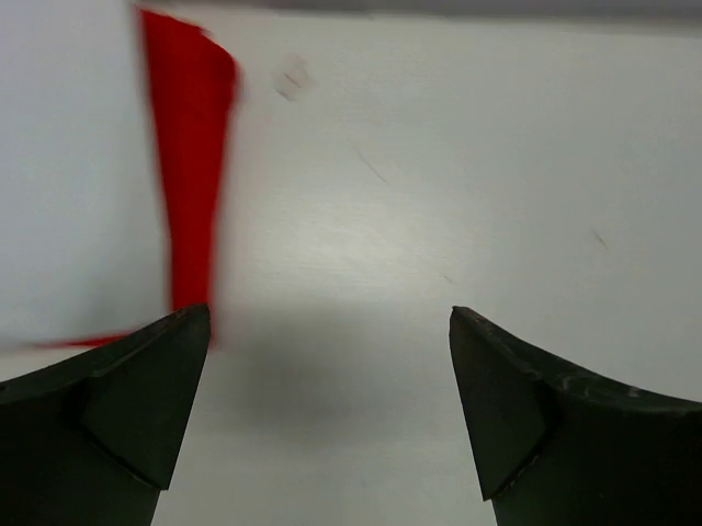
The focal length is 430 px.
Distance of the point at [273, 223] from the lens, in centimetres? 31.6 cm.
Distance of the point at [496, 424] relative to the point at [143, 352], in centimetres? 8.7 cm.
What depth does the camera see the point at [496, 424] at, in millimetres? 103 mm.
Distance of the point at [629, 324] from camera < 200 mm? No.
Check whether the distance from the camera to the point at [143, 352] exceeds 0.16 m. No.
